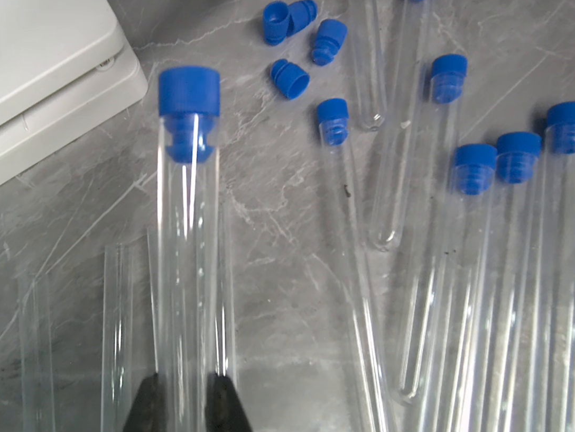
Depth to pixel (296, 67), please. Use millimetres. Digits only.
202

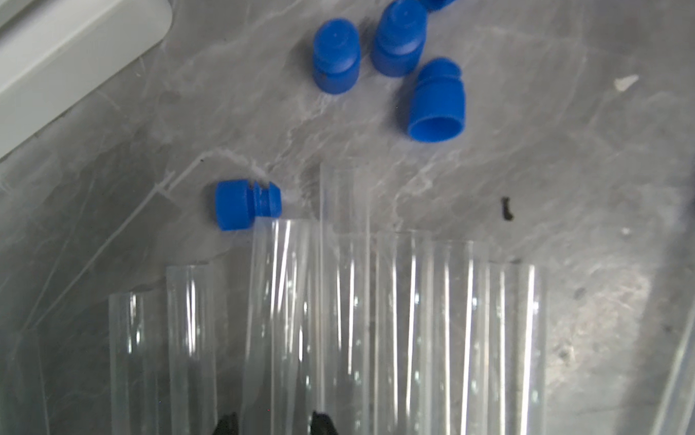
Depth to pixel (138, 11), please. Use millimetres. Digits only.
109

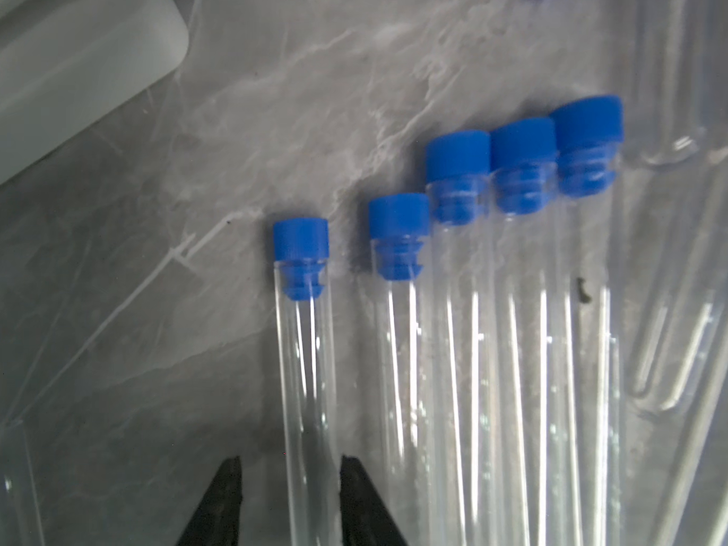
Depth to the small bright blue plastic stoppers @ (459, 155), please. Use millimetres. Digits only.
96

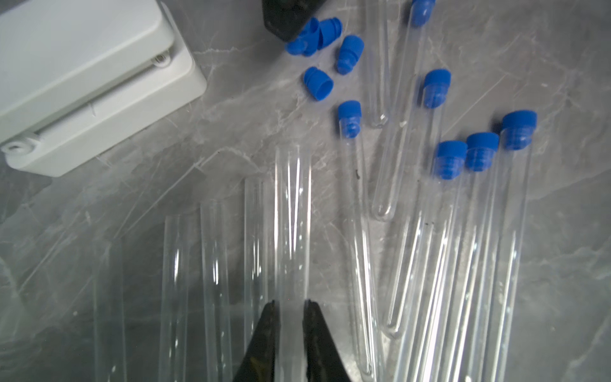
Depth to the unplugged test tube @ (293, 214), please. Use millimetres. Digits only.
145

